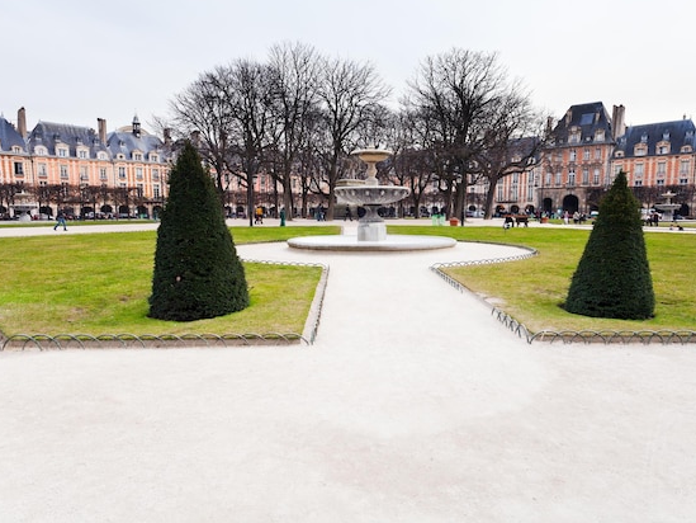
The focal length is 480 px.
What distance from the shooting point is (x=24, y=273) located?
11.9 meters

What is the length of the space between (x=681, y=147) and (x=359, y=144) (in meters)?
54.0

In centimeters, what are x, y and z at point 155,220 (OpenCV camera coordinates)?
(-2003, -429, 5049)

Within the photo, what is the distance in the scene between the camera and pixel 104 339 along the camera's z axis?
5989 mm

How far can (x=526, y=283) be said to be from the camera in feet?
33.2

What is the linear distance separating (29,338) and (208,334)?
2195 mm

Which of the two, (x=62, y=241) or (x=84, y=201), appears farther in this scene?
(x=84, y=201)

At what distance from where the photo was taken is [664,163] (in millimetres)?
71231

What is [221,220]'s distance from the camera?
7.39 meters

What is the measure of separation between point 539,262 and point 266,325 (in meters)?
9.81

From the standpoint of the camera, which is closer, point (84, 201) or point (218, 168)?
point (218, 168)

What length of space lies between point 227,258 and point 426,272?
576 centimetres

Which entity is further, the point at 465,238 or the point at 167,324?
the point at 465,238

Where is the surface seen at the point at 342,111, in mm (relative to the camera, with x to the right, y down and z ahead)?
(-443, -13394, 42819)

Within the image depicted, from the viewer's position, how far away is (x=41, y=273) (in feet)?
39.0

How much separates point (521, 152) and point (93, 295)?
46.0 m

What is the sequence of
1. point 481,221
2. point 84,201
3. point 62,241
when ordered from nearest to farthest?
point 62,241, point 481,221, point 84,201

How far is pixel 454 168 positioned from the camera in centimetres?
4245

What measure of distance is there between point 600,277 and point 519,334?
1854 mm

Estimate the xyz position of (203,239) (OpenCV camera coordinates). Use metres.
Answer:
(-2.10, -0.32, 7.03)

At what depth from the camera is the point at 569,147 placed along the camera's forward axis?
76.7 meters

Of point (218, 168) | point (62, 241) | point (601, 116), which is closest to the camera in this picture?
point (62, 241)

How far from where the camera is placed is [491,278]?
1070 centimetres
